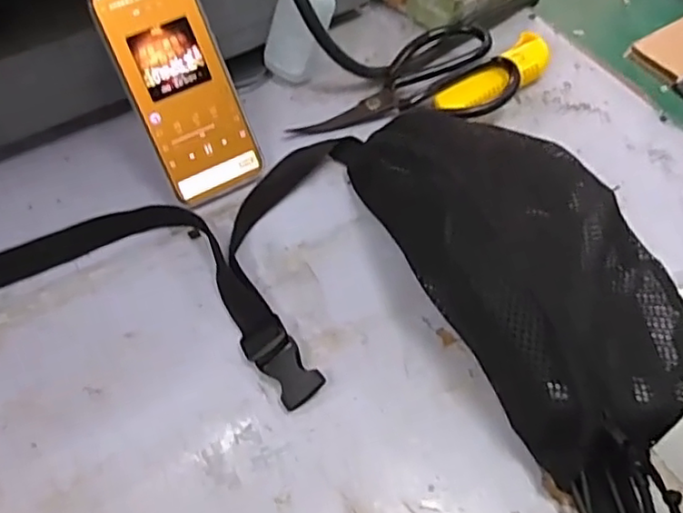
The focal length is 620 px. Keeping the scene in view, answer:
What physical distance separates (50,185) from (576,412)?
0.397 m

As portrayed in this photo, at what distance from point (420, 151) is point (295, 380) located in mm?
165

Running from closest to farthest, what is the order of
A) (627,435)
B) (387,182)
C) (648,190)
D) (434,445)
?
1. (627,435)
2. (434,445)
3. (387,182)
4. (648,190)

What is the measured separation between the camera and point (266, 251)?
1.463 feet

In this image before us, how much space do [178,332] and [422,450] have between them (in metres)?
0.172

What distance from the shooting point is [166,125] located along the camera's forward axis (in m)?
0.441

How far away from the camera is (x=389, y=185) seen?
16.99 inches

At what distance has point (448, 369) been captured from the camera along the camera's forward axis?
0.410m

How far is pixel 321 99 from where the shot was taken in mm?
537

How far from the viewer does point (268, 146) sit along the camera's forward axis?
49.8 centimetres

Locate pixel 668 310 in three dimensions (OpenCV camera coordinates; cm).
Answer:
(19.8, 3.4, 40.7)

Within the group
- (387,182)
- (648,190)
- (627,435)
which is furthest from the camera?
(648,190)

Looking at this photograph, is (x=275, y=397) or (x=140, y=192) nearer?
(x=275, y=397)

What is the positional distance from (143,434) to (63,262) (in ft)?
0.472

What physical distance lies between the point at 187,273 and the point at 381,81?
9.47 inches

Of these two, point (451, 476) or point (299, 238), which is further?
point (299, 238)

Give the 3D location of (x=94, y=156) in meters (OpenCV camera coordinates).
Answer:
(-0.203, -0.082, 0.490)

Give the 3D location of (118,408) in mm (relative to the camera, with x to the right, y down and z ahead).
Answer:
(-142, 96, 374)

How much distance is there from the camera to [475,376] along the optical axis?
408mm

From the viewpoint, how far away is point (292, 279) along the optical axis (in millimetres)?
435

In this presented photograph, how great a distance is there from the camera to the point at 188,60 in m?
0.446

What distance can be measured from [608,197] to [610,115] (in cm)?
14.6

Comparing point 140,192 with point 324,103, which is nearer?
point 140,192
